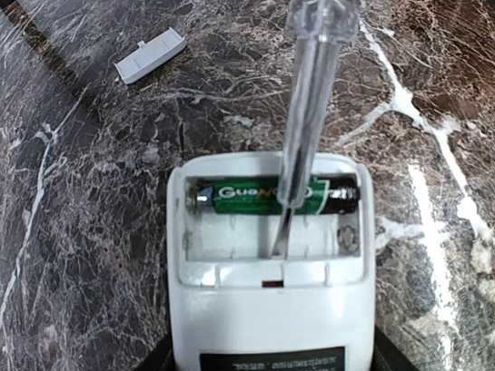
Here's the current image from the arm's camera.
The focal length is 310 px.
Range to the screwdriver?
0.047 m.
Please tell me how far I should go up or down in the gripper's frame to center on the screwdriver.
Up 0.092 m.
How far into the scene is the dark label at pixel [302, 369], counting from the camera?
0.071 m.
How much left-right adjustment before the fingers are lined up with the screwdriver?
Right 0.007 m.
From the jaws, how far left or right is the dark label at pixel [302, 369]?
Right 0.007 m.
